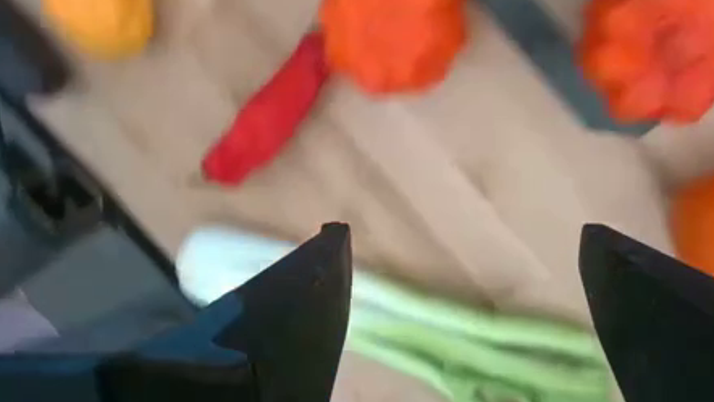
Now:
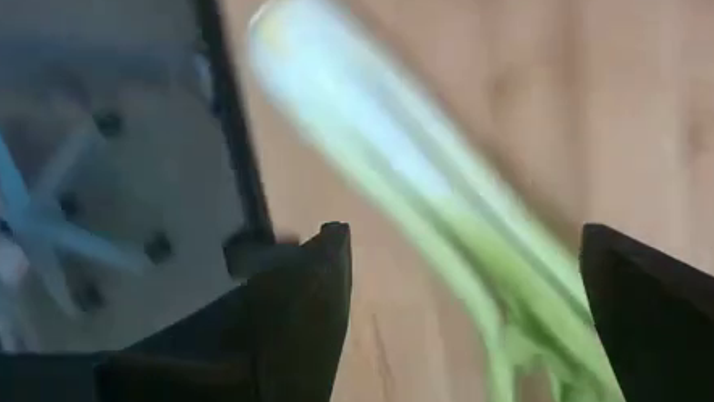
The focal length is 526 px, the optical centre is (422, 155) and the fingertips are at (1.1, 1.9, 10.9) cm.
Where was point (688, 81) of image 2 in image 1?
[454, 154]
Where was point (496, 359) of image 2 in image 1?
out of view
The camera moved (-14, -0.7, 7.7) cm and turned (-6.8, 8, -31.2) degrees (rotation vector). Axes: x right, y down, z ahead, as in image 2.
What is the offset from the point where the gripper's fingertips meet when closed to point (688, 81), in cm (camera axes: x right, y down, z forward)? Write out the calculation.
Same point in image 1: (454, 154)
Lens distortion: small
With the camera's turn undone = (454, 154) rotated by (6.8, -8, 31.2) degrees = (397, 91)
Shift in x = 397 − 688 = -291 px
Pixels from centre = 397 − 422 = -25 px
Depth = (focal length × move right − pixels from centre × move ahead) ÷ shift = (526 × (-14) − (-25) × 7.7) ÷ (-291) = (-7364 − (-192.5)) ÷ (-291) = -7171.5 ÷ (-291) = 24.6 cm
Right of the camera ≈ 12.6 cm
Down from the camera ≈ -3.5 cm
From the fingertips = (right, down, depth) − fingertips = (12.6, -3.5, 24.6) − (1.1, 1.9, 10.9) = (11.5, -5.4, 13.7) cm
If I closed now, would that point be between the fingertips? no
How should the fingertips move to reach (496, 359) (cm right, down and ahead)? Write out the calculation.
Same point in image 1: out of view, so can't triangulate
Depth by eye ≈ 27.7 cm
Right of the camera = (x − centre x) × depth ÷ focal length = (496 − 422) × 27.7 ÷ 526 = 3.9 cm
Down from the camera = (y − centre y) × depth ÷ focal length = (359 − 155) × 27.7 ÷ 526 = 10.7 cm
From the fingertips = (right, down, depth) − fingertips = (3.9, 10.7, 27.7) − (1.1, 1.9, 10.9) = (2.8, 8.8, 16.8) cm
If I closed now, would that point be between the fingertips? no
